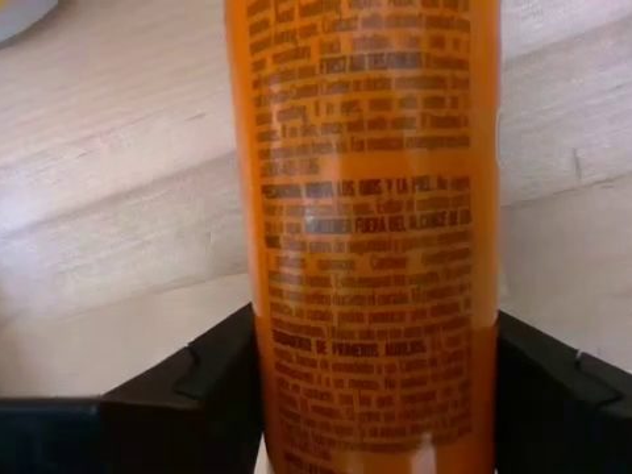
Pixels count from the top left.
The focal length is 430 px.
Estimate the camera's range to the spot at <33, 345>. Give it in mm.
About 118mm.
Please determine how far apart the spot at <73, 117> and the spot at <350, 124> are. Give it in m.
Roughly 0.079m.
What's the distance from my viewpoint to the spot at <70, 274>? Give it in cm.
The camera is 11.2cm from the spot at <70, 274>.
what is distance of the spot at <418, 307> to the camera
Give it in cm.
The depth is 6.4cm.
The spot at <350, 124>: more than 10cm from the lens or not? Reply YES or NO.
NO
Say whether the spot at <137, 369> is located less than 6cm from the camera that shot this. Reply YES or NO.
NO
